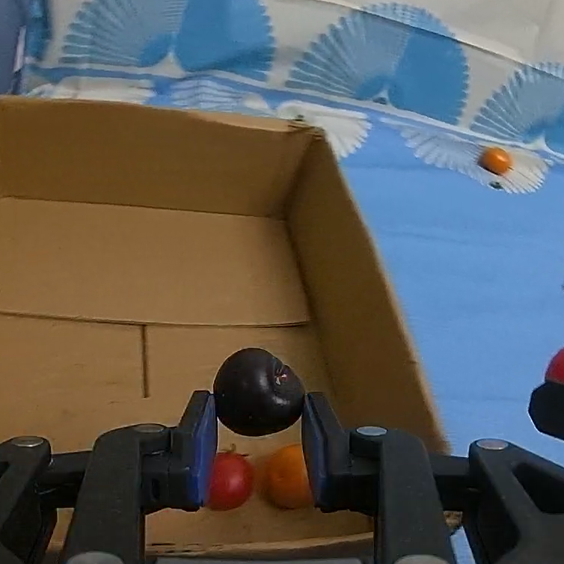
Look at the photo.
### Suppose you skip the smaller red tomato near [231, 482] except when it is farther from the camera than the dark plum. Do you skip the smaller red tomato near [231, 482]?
no

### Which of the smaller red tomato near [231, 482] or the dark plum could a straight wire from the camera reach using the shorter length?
the dark plum

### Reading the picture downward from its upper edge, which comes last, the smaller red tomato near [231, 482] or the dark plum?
the smaller red tomato

